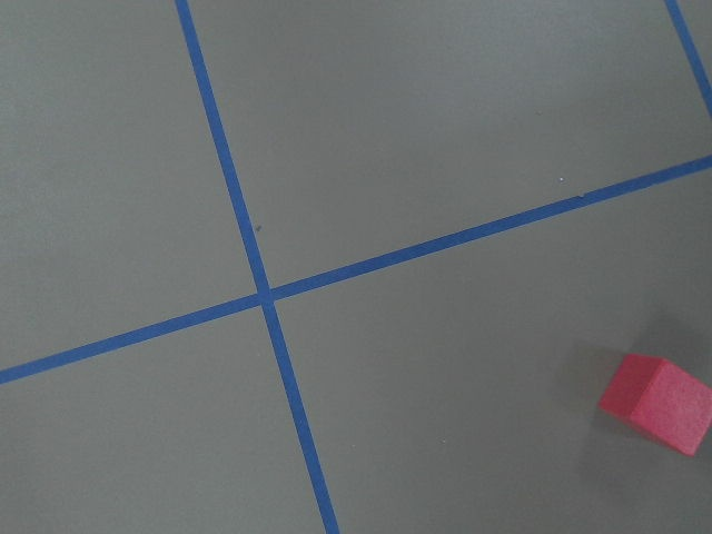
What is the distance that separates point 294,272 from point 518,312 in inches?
7.14

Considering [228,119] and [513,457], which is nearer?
[513,457]

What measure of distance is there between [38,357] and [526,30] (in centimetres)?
47.9

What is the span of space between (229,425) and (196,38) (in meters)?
0.318

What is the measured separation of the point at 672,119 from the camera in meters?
0.428

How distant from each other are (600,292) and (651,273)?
45 millimetres

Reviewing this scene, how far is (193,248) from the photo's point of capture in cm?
41.3

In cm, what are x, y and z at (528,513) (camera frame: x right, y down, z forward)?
(13.2, 18.6, 39.3)

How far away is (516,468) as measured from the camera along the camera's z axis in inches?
15.62

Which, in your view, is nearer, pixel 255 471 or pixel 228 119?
pixel 255 471

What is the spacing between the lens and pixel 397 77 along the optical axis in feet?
1.411

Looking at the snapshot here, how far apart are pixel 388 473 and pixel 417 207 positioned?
0.209 metres

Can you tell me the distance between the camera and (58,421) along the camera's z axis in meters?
0.399

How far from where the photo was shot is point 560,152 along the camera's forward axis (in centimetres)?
42.4

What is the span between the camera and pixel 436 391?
403 mm

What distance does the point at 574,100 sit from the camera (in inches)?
16.90

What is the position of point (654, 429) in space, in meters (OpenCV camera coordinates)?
(0.205, 0.111, 0.354)

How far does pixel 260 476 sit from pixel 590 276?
0.302 meters

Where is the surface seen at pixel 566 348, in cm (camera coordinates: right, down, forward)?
(16.6, 6.3, 40.7)

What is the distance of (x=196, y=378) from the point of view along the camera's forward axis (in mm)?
403
